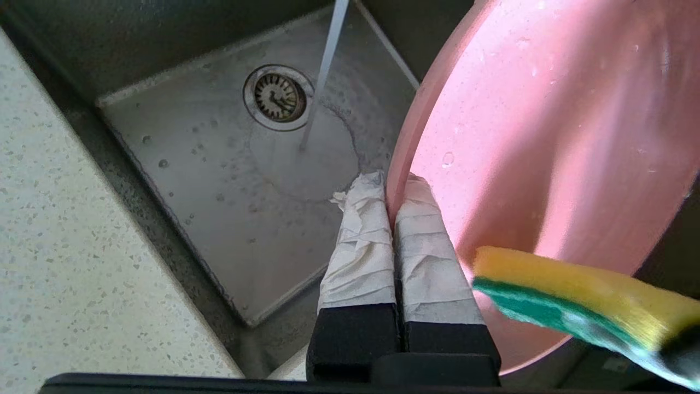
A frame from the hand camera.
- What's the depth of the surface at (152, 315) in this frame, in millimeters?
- 272 mm
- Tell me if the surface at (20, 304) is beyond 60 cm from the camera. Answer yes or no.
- No
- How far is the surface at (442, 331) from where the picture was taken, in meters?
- 0.077 m
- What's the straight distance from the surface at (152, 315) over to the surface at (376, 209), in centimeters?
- 24.5 cm
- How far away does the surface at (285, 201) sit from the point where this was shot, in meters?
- 0.552 m
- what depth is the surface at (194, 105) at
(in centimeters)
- 54.0 cm
